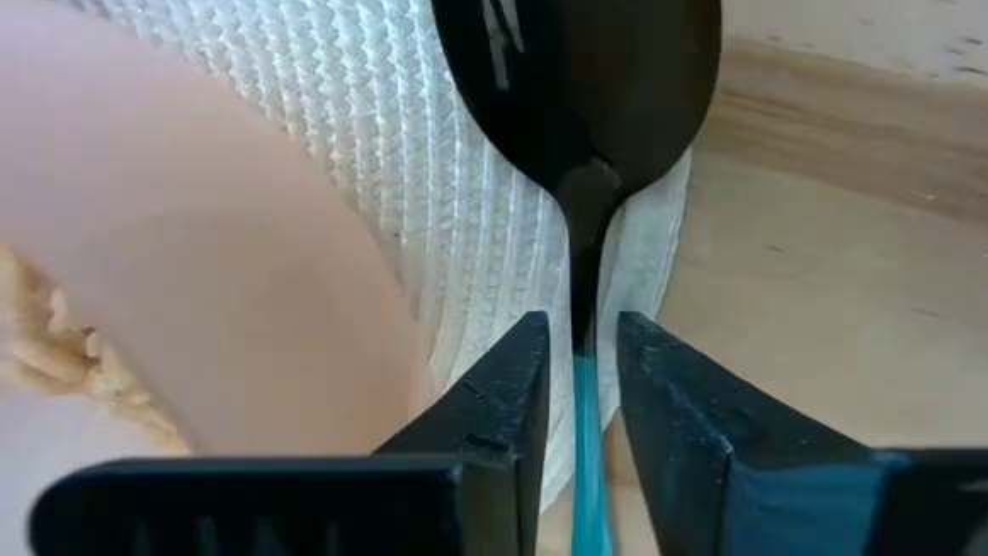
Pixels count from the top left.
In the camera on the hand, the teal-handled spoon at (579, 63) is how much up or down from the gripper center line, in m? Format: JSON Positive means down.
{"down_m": -0.052}
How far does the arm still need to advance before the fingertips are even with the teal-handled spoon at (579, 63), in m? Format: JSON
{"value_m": 0.010}
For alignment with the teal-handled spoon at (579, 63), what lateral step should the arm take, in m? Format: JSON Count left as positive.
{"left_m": 0.006}
